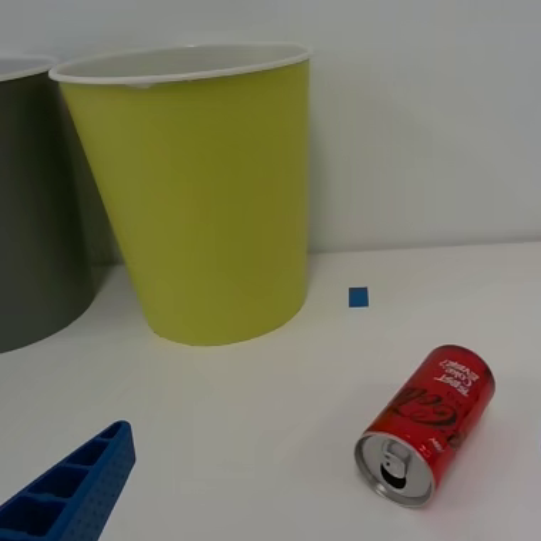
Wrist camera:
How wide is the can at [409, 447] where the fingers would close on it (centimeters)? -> Roughly 4.7 centimeters
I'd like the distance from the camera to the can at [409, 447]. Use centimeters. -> Roughly 31.0 centimeters
